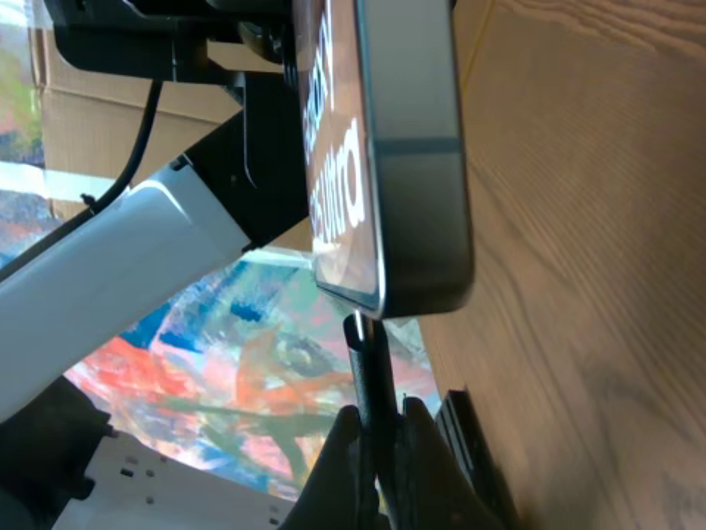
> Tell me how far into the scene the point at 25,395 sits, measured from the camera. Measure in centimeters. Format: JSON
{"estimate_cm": 25.8}
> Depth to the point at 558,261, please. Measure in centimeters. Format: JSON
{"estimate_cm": 41.5}
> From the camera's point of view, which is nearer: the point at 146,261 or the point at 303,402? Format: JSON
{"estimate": "point at 146,261"}
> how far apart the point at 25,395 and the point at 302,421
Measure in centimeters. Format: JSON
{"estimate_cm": 90.4}
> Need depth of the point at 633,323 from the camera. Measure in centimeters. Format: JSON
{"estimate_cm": 32.0}
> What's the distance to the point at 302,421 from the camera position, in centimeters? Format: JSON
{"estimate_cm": 111.1}
